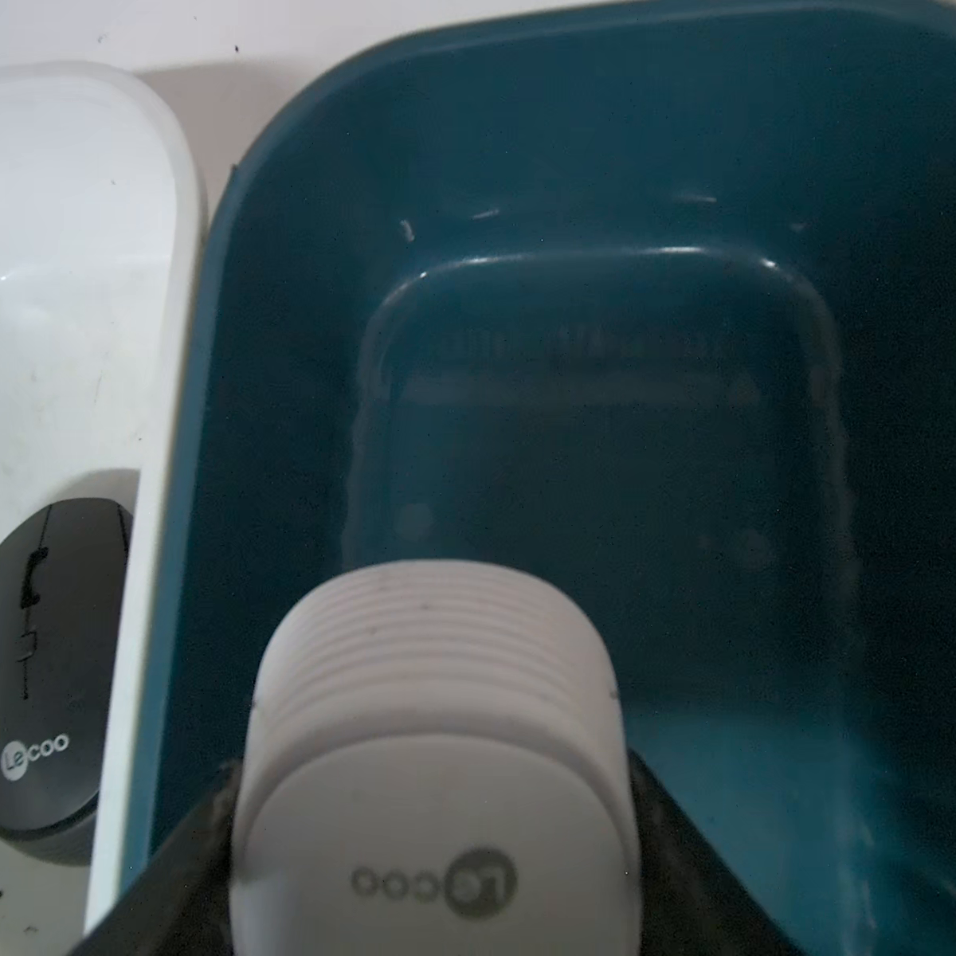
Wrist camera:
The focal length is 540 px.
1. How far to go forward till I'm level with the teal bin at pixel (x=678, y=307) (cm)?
About 9.7 cm.
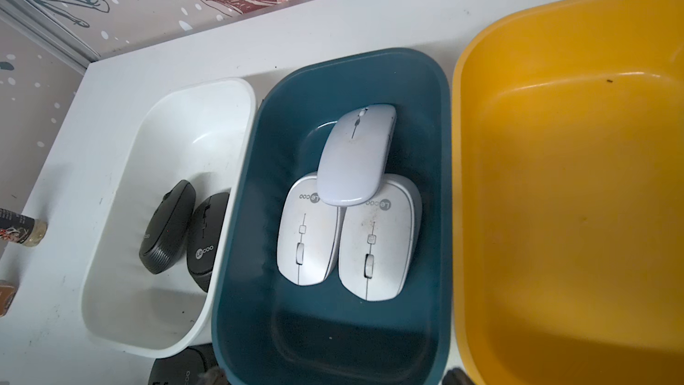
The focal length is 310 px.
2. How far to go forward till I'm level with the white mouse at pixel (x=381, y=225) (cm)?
About 14.5 cm.
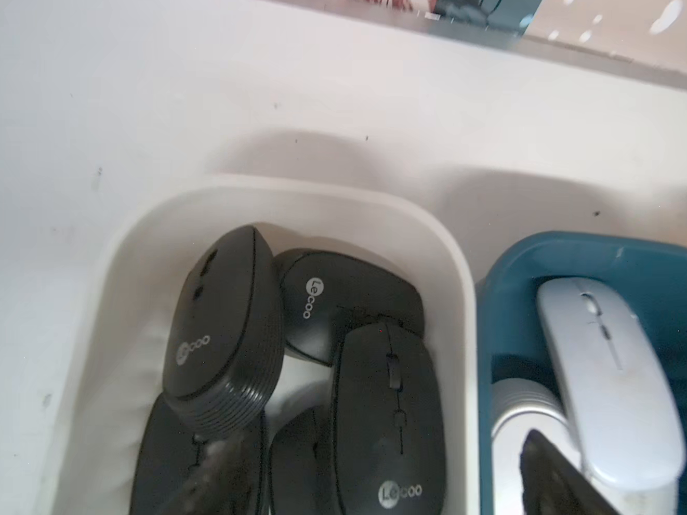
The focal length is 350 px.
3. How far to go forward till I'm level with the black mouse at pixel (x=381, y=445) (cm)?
About 3.6 cm.
